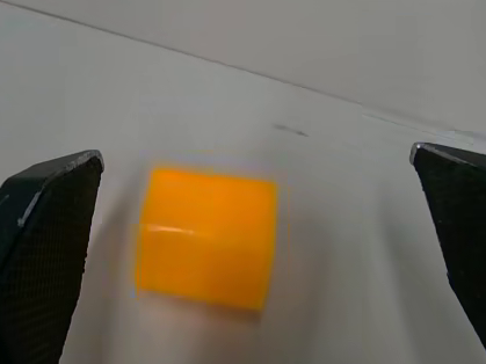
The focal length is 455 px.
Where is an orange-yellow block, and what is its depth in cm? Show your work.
Pixel: (204, 236)
Opposite edges: (137, 230), (274, 248)
Size in pixels = sqrt((274 - 137)^2 + (248 - 230)^2) = 138 px
Real size ≈ 3.0 cm
Distance from the camera = focal length * real size / size in pixels = 455 * 3.0 / 138 = 9.9 cm
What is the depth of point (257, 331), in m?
0.108
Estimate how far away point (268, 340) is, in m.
0.107
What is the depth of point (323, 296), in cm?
11.6
